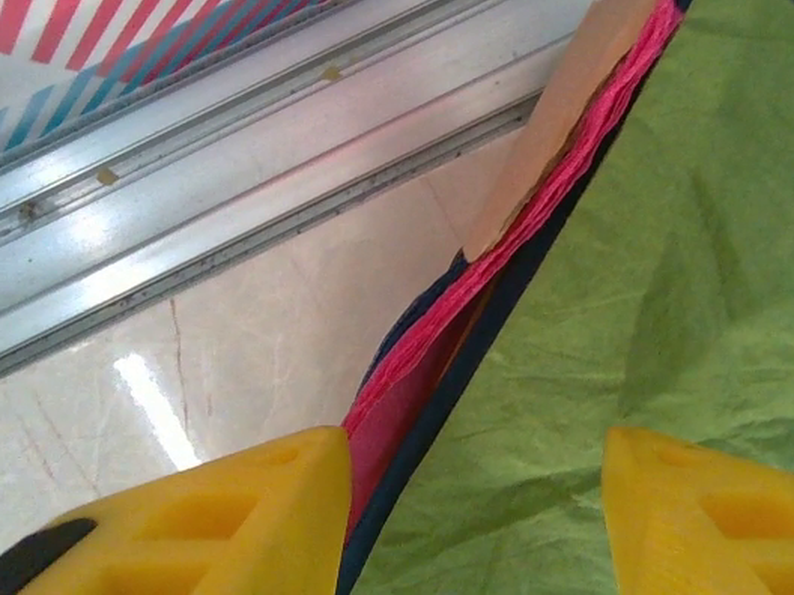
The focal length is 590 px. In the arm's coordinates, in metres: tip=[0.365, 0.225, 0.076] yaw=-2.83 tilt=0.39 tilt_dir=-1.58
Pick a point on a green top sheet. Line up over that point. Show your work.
Green top sheet: pixel (724, 250)
Where the gripper would land: (477, 459)
Error right in the image ~ 0.038 m
Error up in the image ~ 0.033 m
Image right, in the arm's axes = (cos(yaw), sin(yaw)) = (cos(-2.83), sin(-2.83)) = (-0.952, -0.307)
Image up, in the arm's axes = (-sin(yaw), cos(yaw)) = (0.307, -0.952)
Move = error right * image right + error up * image up = 0.038 * (-0.952, -0.307) + 0.033 * (0.307, -0.952) = (-0.026, -0.043) m
Goal = tip + move = (0.365, 0.225) + (-0.026, -0.043) = (0.339, 0.182) m
Length of the move = sqrt((-0.026)**2 + (-0.043)**2) = 0.050 m
Lined up before moving (within 0.02 m)? 0.050 >= 0.02, so no
